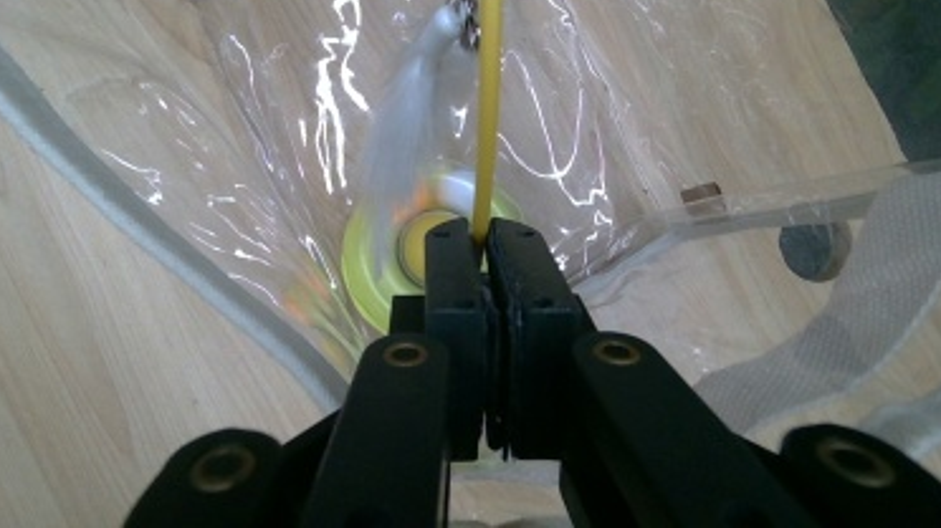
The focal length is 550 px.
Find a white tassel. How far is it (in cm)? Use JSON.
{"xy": [400, 155], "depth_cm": 29.4}
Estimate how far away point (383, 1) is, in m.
0.304
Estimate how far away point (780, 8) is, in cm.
33.7
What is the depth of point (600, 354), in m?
0.072
